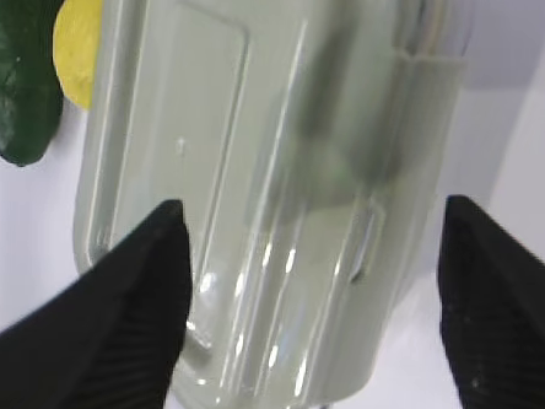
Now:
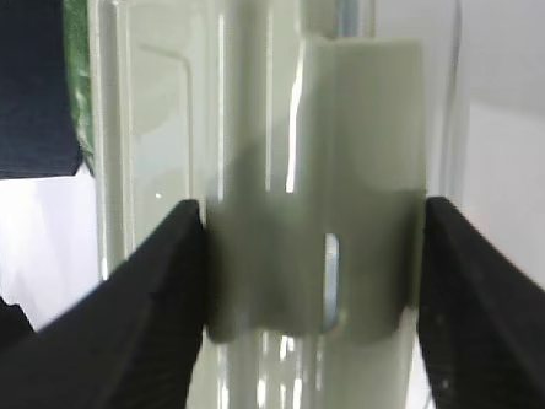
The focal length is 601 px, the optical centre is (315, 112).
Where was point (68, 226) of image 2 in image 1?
out of view
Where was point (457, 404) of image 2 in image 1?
on the gripper
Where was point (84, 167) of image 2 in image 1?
out of view
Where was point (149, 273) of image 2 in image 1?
on the gripper
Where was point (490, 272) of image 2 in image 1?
on the gripper
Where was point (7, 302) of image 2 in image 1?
out of view
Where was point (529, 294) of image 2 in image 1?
on the gripper
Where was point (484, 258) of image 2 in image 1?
on the gripper
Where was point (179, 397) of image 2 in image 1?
on the gripper
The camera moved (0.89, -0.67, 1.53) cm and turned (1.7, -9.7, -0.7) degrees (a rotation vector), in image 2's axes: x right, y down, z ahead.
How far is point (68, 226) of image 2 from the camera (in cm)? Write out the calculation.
Same point in image 1: out of view, so can't triangulate
Depth ≈ 43.1 cm
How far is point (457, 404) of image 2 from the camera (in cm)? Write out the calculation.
Same point in image 1: it moves with the camera, so can't triangulate
Depth ≈ 8.8 cm
